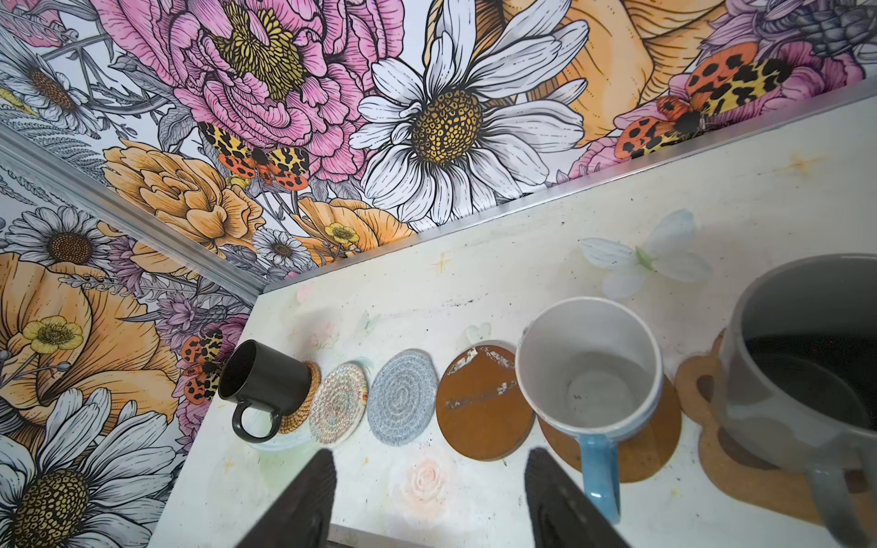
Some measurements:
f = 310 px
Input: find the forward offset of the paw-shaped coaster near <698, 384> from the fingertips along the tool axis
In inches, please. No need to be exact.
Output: 5 in
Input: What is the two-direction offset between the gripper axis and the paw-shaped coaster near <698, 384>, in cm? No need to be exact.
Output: right: 21 cm, down: 8 cm
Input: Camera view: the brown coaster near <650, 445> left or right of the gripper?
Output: right
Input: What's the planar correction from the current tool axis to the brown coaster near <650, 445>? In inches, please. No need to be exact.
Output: right: 7 in, down: 5 in
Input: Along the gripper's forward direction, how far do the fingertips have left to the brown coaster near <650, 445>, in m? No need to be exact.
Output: 0.10 m
